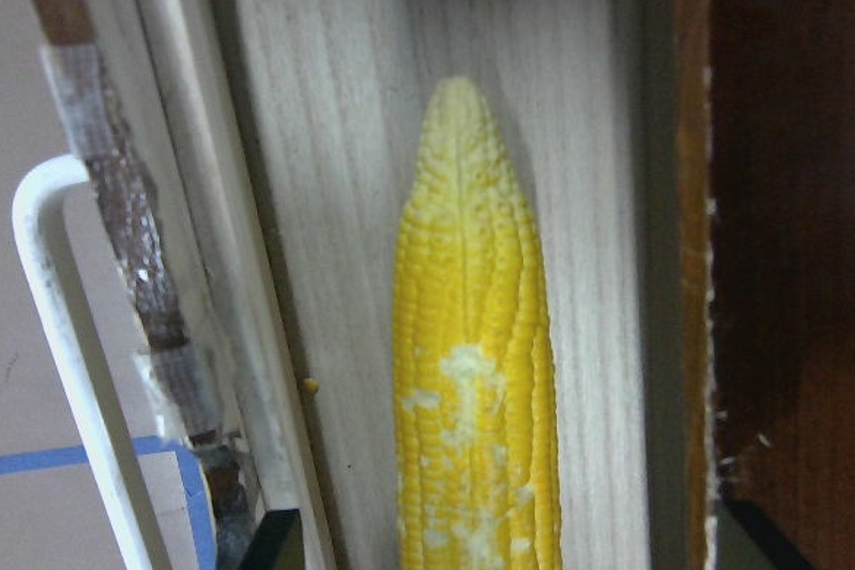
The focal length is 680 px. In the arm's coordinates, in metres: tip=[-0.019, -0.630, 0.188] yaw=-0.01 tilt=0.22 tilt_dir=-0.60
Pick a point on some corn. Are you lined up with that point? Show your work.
Corn: at (472, 355)
Spot straight below the gripper: (482, 469)
Error right in the image ~ -0.002 m
Error up in the image ~ 0.033 m
Image right, in the arm's axes = (cos(yaw), sin(yaw)) = (cos(-0.01), sin(-0.01)) = (1.000, -0.010)
Image up, in the arm's axes = (-sin(yaw), cos(yaw)) = (0.010, 1.000)
Move = error right * image right + error up * image up = -0.002 * (1.000, -0.010) + 0.033 * (0.010, 1.000) = (-0.002, 0.033) m
Goal = tip + move = (-0.019, -0.630) + (-0.002, 0.033) = (-0.021, -0.597) m
Length of the move = sqrt((-0.002)**2 + 0.033**2) = 0.033 m
Lined up (within 0.02 m)? 0.033 >= 0.02, so no
